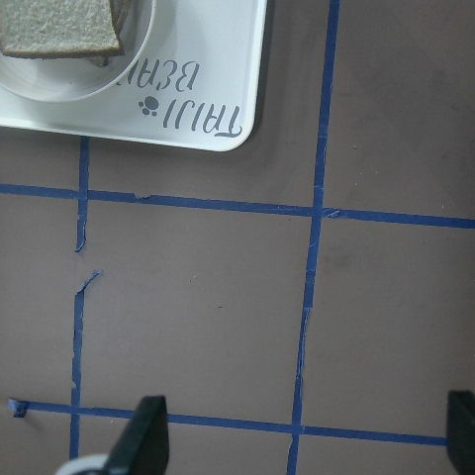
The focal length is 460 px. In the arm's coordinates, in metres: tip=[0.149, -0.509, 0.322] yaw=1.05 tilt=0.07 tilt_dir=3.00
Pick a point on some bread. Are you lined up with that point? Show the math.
Bread: at (36, 29)
Spot straight below the gripper: (290, 277)
Error right in the image ≈ -0.231 m
Error up in the image ≈ 0.242 m
Image right, in the arm's axes = (cos(yaw), sin(yaw)) = (cos(1.05), sin(1.05)) = (0.498, 0.867)
Image up, in the arm's axes = (-sin(yaw), cos(yaw)) = (-0.867, 0.498)
Move = error right × image right + error up × image up = -0.231 × (0.498, 0.867) + 0.242 × (-0.867, 0.498) = (-0.325, -0.080) m
Target = tip + move = (0.149, -0.509) + (-0.325, -0.080) = (-0.176, -0.589) m
Length of the move = √((-0.325)² + (-0.080)²) = 0.335 m
Lined up (within 0.02 m)? 0.335 ≥ 0.02, so no
